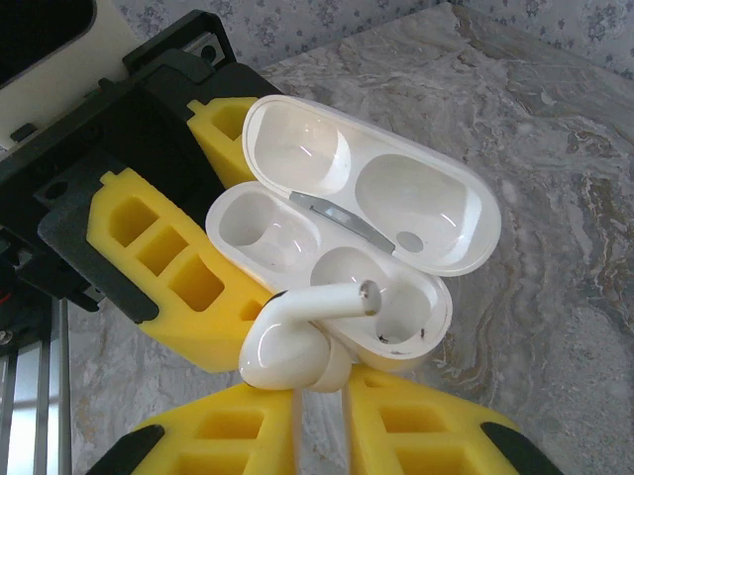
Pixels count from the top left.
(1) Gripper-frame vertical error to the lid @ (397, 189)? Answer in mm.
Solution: Approximately 46 mm up.
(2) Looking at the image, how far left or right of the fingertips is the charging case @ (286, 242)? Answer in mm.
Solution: Maybe 8 mm left.
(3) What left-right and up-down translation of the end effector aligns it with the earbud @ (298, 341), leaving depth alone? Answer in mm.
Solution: Correction is 5 mm left and 25 mm up.
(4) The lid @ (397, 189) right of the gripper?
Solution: yep
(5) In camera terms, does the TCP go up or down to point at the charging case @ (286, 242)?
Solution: Head up to aim at the charging case @ (286, 242).
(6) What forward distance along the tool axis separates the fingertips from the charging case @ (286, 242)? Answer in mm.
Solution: Around 5 mm to go.
